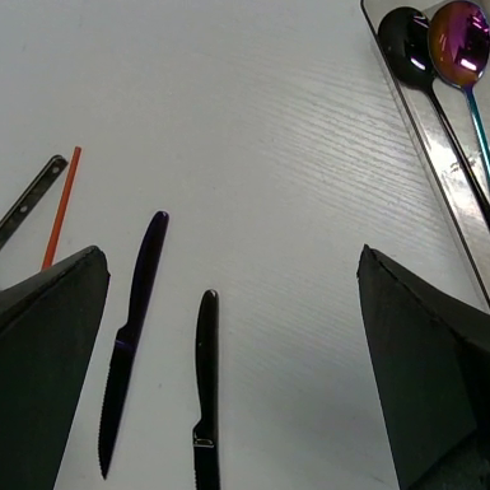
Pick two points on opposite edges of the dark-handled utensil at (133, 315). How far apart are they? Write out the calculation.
Real size ≈ 20.3 cm
Endpoints: (99, 458), (158, 211)
Size in pixels = sqrt((158 - 99)^2 + (458 - 211)^2) = 254 px
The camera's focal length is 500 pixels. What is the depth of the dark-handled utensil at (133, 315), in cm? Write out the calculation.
Distance from the camera = focal length * real size / size in pixels = 500 * 20.3 / 254 = 40.0 cm
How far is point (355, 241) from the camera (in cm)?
35.2
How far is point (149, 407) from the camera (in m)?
0.39
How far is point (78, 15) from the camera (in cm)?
45.2
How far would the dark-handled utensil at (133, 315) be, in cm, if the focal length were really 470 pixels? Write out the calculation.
Distance from the camera = focal length * real size / size in pixels = 470 * 20.3 / 254 = 37.6 cm
